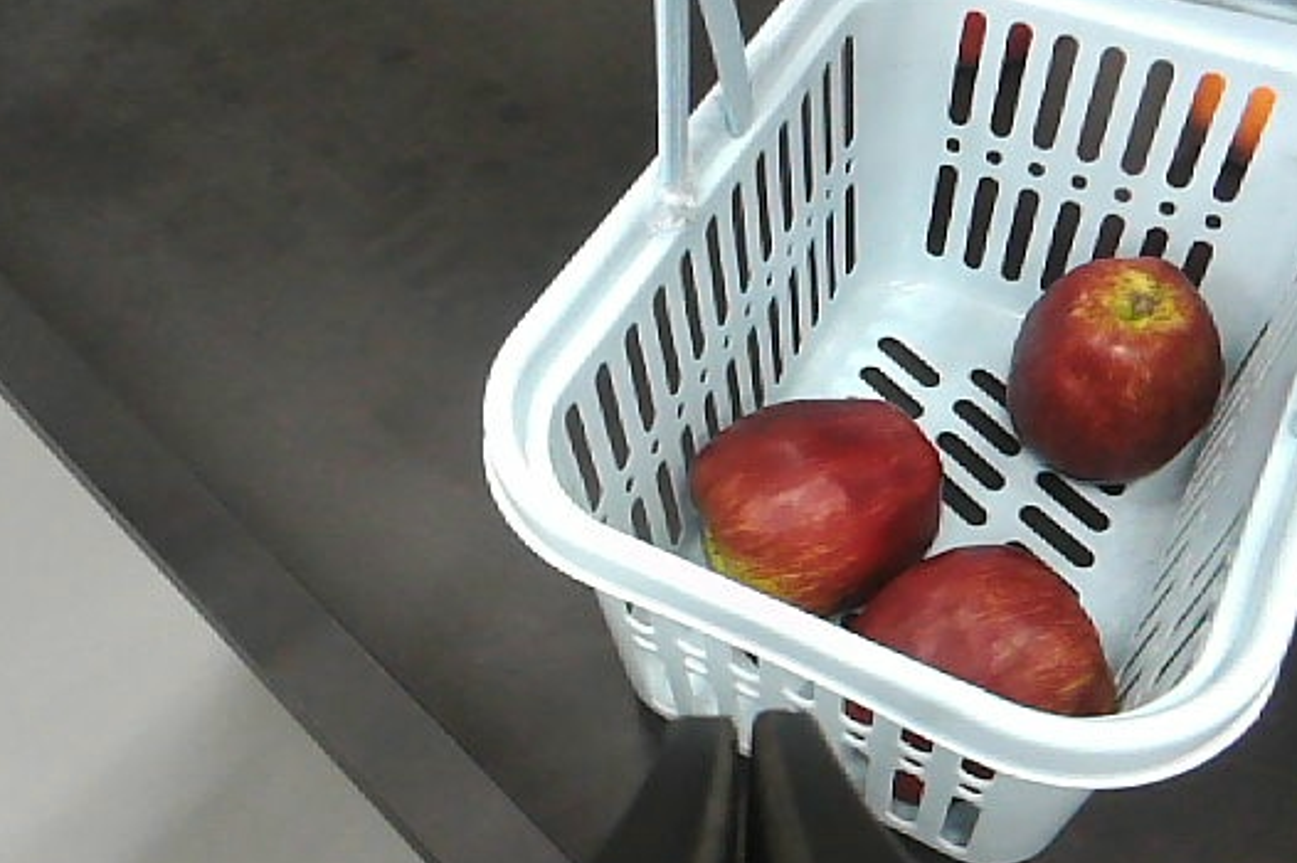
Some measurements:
**How wide is the apple at (1115,371), for grasping purposes? I need it in cm. A rough figure will do.**
7 cm.

**Of the basket handle at (671,1) and the apple at (1115,371), which sits deeper in the scene?**
The apple.

**What's the straight distance from the basket handle at (671,1) over to the apple at (1115,371)? I need it in cm. A rough figure will do.**
19 cm.

